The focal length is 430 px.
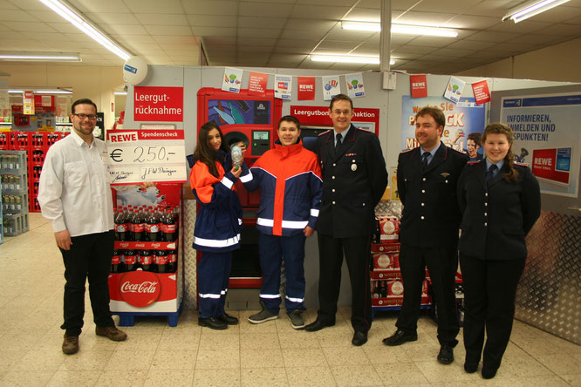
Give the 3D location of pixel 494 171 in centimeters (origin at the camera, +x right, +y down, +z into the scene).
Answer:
(128, -14, 269)

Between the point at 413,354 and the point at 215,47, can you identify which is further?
the point at 215,47

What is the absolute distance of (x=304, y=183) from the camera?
135 inches

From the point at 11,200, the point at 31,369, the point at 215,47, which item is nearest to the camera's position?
the point at 31,369

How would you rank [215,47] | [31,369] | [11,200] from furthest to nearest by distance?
[215,47]
[11,200]
[31,369]

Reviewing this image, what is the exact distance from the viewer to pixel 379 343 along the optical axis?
328 centimetres

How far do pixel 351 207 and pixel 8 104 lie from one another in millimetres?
9156

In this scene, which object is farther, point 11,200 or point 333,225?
point 11,200

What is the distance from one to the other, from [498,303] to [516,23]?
7.01m

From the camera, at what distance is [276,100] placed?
3.94 m

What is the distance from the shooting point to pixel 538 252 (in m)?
3.64

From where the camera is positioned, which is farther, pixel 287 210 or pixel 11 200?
pixel 11 200

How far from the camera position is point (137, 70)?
12.1ft

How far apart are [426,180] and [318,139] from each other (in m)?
0.97

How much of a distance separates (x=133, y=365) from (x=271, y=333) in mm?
1059

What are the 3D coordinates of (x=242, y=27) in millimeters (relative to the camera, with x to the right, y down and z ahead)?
(-947, -3312, 8523)

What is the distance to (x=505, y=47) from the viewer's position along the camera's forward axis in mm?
9688

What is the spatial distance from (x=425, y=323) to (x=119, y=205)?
284cm

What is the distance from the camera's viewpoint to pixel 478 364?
2914mm

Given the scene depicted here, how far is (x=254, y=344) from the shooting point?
3.23 meters

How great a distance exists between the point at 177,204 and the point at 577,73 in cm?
885

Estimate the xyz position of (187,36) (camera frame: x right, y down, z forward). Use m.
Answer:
(-2.25, -3.42, 9.29)

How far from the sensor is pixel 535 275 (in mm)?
3670
